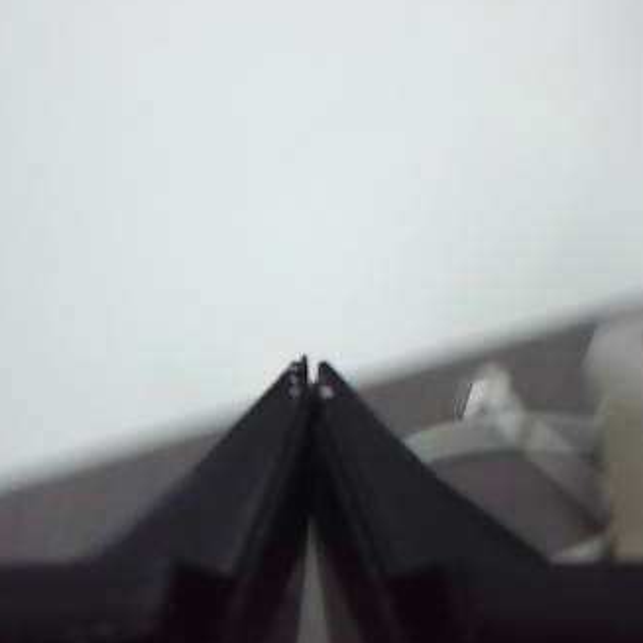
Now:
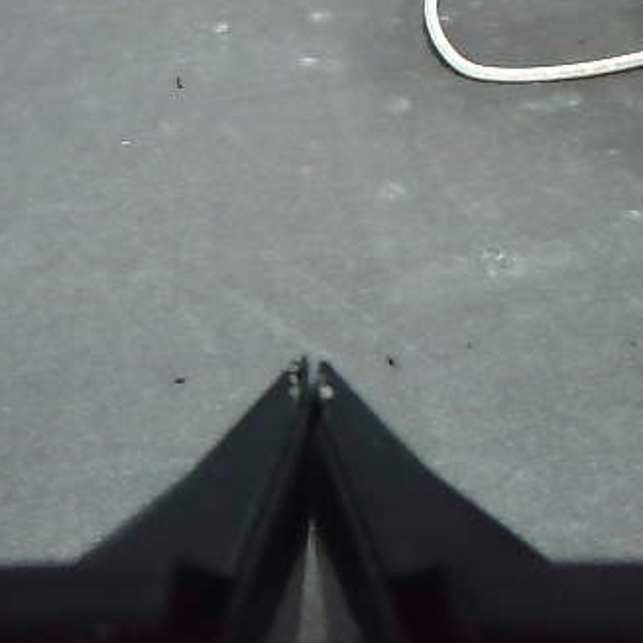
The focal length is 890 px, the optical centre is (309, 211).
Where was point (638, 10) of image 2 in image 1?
[549, 500]
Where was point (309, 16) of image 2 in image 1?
hidden
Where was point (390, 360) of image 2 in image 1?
out of view
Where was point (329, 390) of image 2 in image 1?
on the gripper
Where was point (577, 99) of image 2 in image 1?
hidden
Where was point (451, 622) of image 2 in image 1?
on the gripper
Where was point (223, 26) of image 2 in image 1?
hidden
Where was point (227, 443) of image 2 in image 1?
on the gripper
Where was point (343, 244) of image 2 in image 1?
out of view
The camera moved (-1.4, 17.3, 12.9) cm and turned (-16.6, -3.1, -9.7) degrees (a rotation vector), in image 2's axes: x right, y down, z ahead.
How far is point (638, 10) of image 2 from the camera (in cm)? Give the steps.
Same point in image 1: (549, 500)
Lens distortion: small
With the camera's turn undone = (549, 500) rotated by (16.6, 3.1, 9.7) degrees = (558, 274)
Parallax in y = 274 − 10 = 264 px
Pixels from centre = 274 − 211 = 63 px
Depth = (focal length × move down − pixels from centre × move ahead) ÷ parallax = (890 × 17.3 − 63 × 12.9) ÷ 264 = (15397 − 812.7) ÷ 264 = 14584.3 ÷ 264 = 55.2 cm
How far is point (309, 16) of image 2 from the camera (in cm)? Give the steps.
Same point in image 1: hidden, so can't triangulate
Estimated depth ≈ 58.9 cm
